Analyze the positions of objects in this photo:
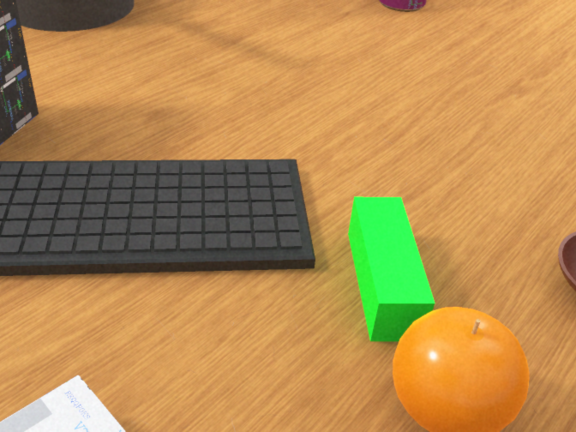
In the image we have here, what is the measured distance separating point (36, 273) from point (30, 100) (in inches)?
8.85

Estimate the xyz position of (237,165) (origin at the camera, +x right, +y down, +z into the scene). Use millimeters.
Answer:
(-45, -45, 584)

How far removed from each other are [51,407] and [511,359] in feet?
0.84

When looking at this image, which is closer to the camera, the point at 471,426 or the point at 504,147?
the point at 471,426

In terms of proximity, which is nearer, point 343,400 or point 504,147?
point 343,400

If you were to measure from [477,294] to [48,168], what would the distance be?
363mm

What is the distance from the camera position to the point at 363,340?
46.4 cm

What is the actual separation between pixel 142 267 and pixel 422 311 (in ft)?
0.67

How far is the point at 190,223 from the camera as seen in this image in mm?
520

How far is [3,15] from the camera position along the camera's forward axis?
0.57 m

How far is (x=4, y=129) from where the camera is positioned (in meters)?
0.61

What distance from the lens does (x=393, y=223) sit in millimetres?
502

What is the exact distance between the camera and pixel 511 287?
513 mm

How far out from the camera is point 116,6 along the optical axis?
81.9cm

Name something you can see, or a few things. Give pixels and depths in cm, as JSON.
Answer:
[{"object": "keyboard", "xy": [96, 217], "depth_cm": 51.9}, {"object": "block", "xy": [387, 267], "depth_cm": 46.5}]

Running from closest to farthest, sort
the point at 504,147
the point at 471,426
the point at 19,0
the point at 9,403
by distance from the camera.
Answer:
the point at 471,426, the point at 9,403, the point at 504,147, the point at 19,0

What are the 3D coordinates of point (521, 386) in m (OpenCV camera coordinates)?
(0.130, 0.095, 0.376)

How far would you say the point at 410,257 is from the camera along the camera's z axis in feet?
1.56
